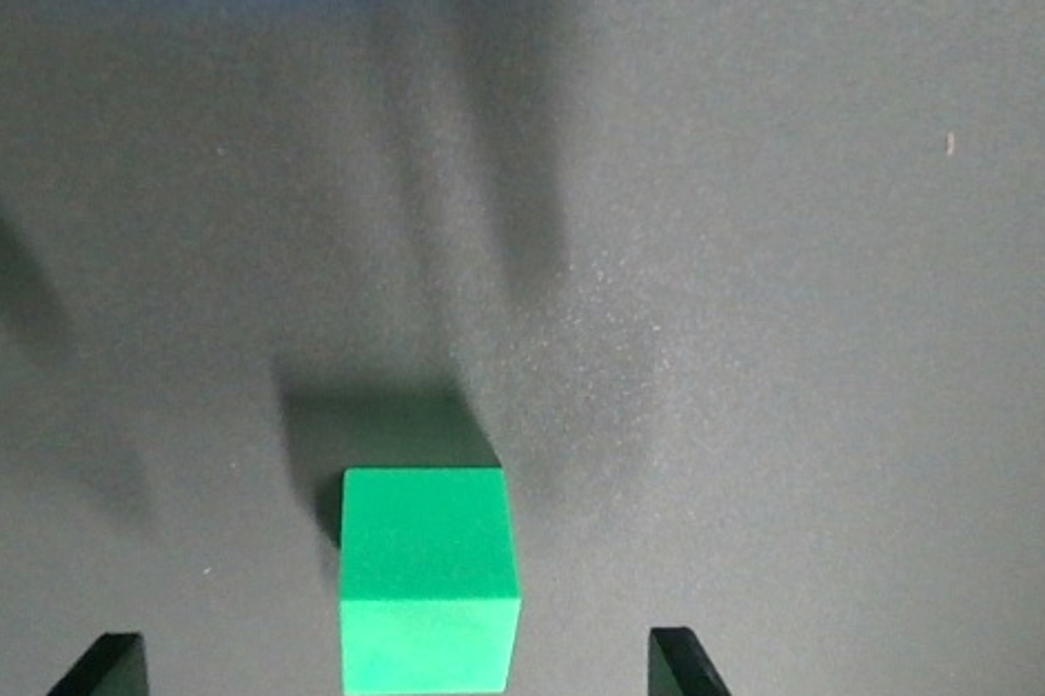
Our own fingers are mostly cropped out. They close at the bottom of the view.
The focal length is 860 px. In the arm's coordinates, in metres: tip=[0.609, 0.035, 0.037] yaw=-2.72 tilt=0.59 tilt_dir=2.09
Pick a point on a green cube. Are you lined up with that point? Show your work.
Green cube: at (429, 581)
Spot straight below the gripper: (399, 643)
Gap right in the image ≈ 0.006 m
Gap up in the image ≈ 0.014 m
Image right, in the arm's axes = (cos(yaw), sin(yaw)) = (cos(-2.72), sin(-2.72)) = (-0.912, -0.409)
Image up, in the arm's axes = (-sin(yaw), cos(yaw)) = (0.409, -0.912)
Move = gap right · image right + gap up · image up = 0.006 · (-0.912, -0.409) + 0.014 · (0.409, -0.912) = (0.000, -0.015) m
Target = tip + move = (0.609, 0.035) + (0.000, -0.015) = (0.609, 0.020) m
Distance to move = √(0.000² + (-0.015)²) = 0.015 m
Lined up (within 0.02 m)? 0.015 < 0.02, so yes
